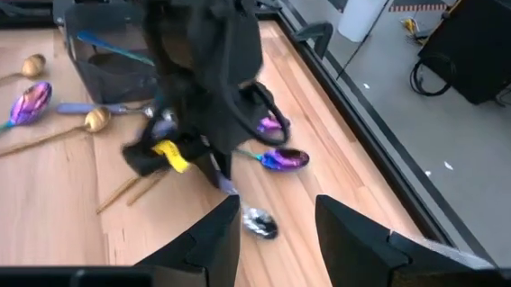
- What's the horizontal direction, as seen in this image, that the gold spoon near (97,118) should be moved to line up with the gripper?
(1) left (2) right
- (2)
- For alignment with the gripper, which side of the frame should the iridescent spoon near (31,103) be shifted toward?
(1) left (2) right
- (2)
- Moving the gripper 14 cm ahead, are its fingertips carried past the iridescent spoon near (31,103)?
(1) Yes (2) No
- (2)
